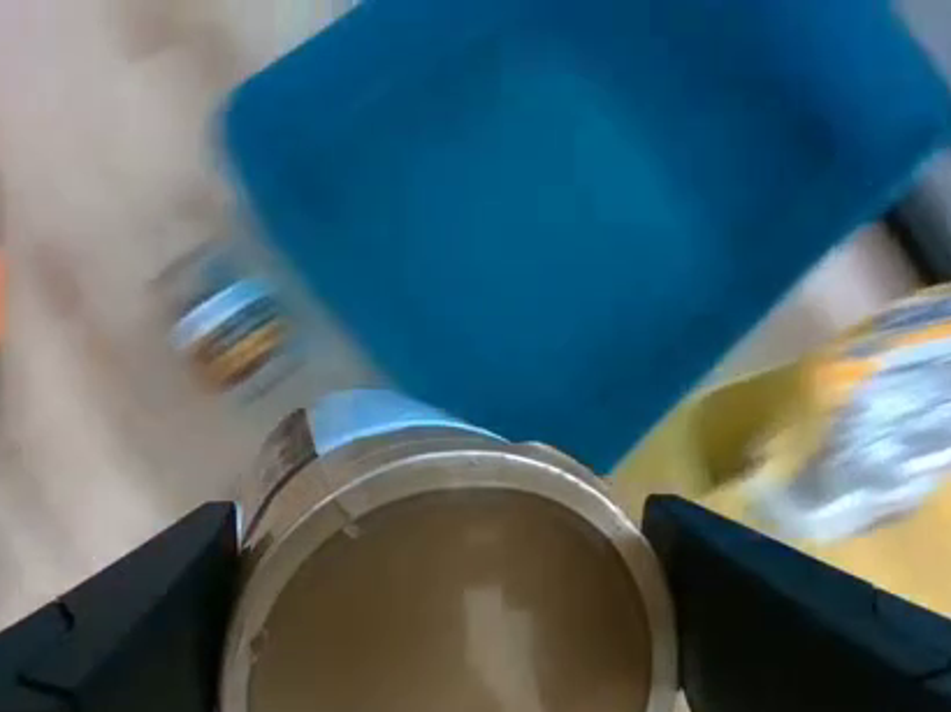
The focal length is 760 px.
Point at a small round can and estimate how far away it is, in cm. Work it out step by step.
Location: (448, 685)
Opposite edges: (235, 613), (671, 613)
Size in pixels = 671 - 235 = 436 px
True size ≈ 5.2 cm
Depth = focal length × true size / size in pixels = 760 × 5.2 / 436 = 9.1 cm
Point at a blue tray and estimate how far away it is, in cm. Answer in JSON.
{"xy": [557, 177], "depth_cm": 34.6}
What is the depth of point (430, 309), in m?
0.329
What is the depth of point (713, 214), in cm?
35.4
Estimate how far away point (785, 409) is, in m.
0.280
